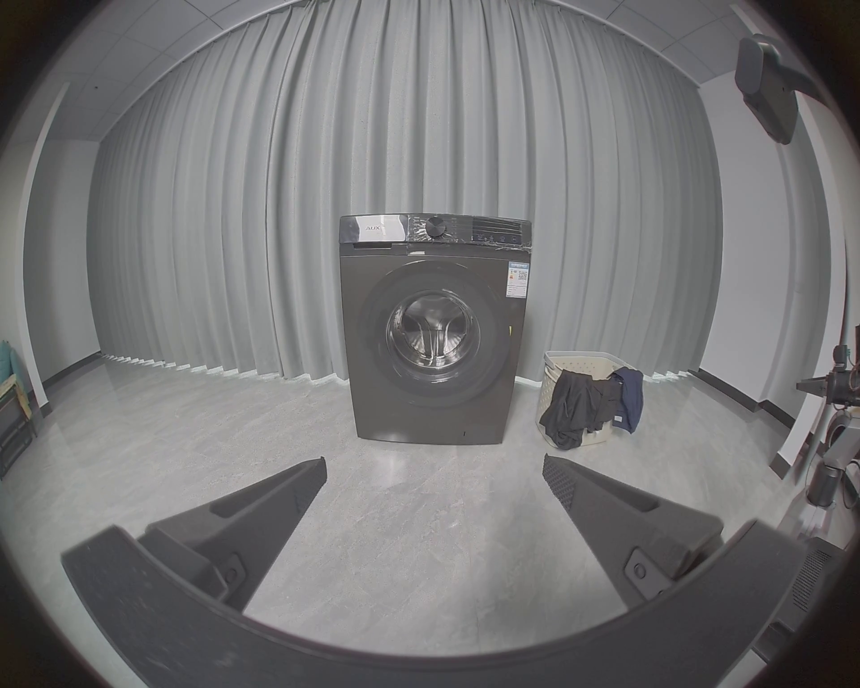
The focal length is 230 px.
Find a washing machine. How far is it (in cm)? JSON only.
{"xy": [434, 290], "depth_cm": 70.6}
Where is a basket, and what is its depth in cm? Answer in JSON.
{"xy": [598, 364], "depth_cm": 98.5}
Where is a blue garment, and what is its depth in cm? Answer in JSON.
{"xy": [628, 412], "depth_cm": 71.3}
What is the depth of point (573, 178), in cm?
103.9
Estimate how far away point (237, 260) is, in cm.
113.7
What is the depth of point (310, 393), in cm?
124.2
